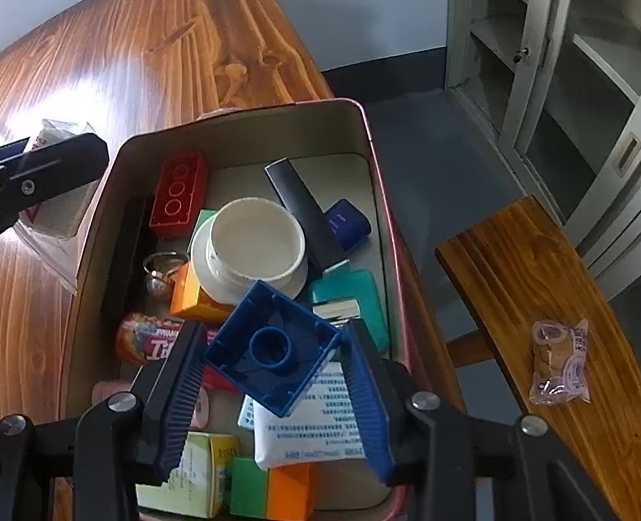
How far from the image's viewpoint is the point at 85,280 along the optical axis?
20.3 centimetres

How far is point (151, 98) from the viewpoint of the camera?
35.4 cm

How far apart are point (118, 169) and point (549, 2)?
0.897m

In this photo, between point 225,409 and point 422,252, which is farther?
point 422,252

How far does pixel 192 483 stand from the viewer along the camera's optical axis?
0.154 m

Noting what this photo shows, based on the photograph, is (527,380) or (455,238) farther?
(455,238)

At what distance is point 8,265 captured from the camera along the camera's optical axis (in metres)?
0.286

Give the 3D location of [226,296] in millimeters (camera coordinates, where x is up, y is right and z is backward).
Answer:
(-19, -47, -191)

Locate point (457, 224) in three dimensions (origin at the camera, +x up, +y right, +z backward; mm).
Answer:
(98, 403, -1062)

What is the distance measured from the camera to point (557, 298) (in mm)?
505

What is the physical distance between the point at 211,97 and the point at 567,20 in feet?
2.649

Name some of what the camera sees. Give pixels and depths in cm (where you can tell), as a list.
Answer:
- small packet [560,363]: 42.9 cm
- block [272,347]: 10.9 cm
- separate wooden bench [527,253]: 54.6 cm
- box [377,204]
- teal case [358,292]: 21.4 cm
- red brick [178,195]: 25.5 cm

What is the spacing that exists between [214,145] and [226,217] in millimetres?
97

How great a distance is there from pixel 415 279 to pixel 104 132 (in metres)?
0.340

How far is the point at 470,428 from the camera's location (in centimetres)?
6.9

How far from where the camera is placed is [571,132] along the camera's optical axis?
0.791 m

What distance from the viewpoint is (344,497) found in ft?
0.596
